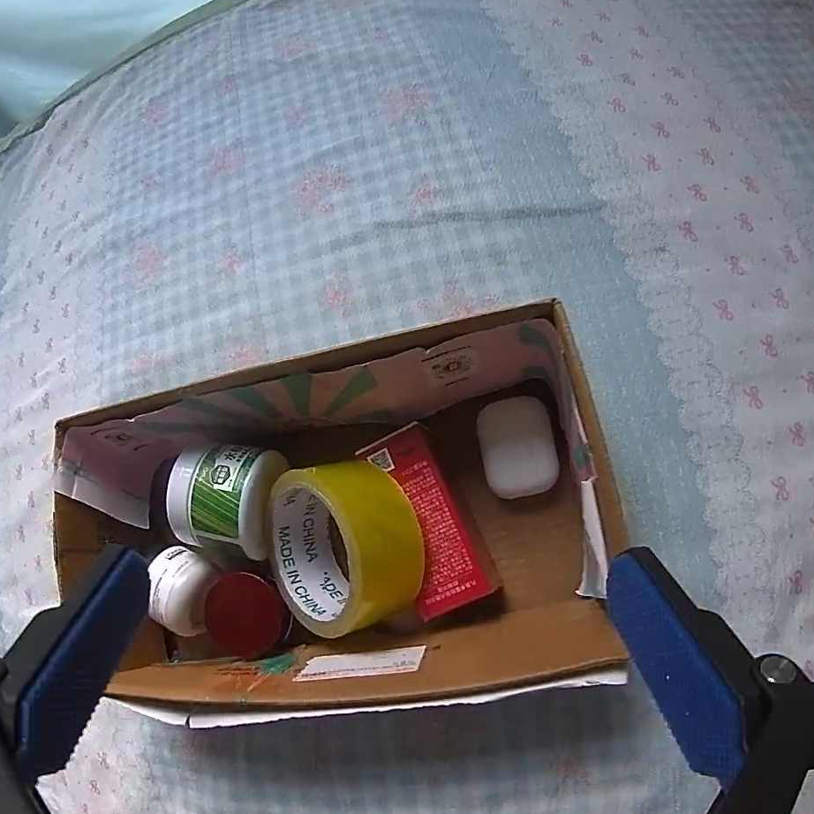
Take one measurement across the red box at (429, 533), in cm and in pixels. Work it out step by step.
Actual size ≈ 10.3 cm
Edges: (385, 437), (464, 606)
Size in pixels = √((464 - 385)² + (606 - 437)²) = 187 px
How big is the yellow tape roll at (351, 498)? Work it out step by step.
Actual size ≈ 8.7 cm
Edges: (332, 464), (359, 628)
Size in pixels = √((359 - 332)² + (628 - 464)²) = 166 px
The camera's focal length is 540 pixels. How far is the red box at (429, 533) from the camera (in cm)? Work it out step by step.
Depth = focal length × actual size / size in pixels = 540 × 10.3 / 187 = 29.7 cm
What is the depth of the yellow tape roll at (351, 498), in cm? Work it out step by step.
Depth = focal length × actual size / size in pixels = 540 × 8.7 / 166 = 28.3 cm
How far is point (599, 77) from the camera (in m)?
0.360
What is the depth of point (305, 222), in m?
0.405
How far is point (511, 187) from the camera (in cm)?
35.9
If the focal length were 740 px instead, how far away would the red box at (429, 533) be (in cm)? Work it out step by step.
Depth = focal length × actual size / size in pixels = 740 × 10.3 / 187 = 40.8 cm
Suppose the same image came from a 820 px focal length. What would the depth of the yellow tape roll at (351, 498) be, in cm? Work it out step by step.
Depth = focal length × actual size / size in pixels = 820 × 8.7 / 166 = 43.0 cm
